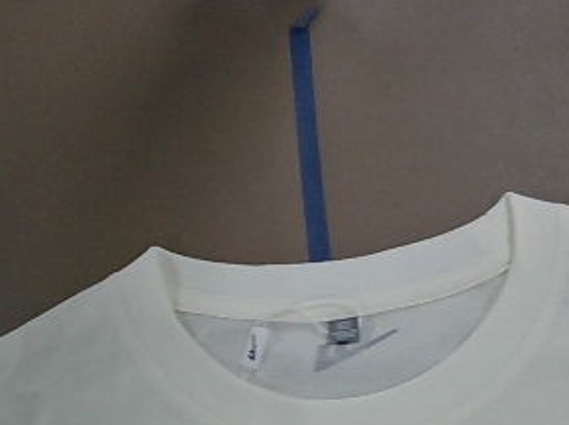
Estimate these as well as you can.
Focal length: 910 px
Q1. From the camera, how far is the point at 307,290? Answer in mm. Tell me briefly.
A1. Seen from the camera, the point at 307,290 lies at a depth of 413 mm.

Q2. Could you estimate how far the point at 407,173 is from the camera? Answer in mm. Tell me briefly.
A2. The point at 407,173 has a depth from the camera of 432 mm.

Q3. I need to know: is the point at 177,351 over 600 mm from the camera?
A3. no

Q4. Determine whether the point at 295,151 is located at a distance greater than 200 mm from the camera.
A4. yes

Q5. how far away is the point at 212,91 from the point at 307,290
Answer in mm. Tell me briefly.
A5. The estimated distance from the point at 212,91 to the point at 307,290 is 116 mm.

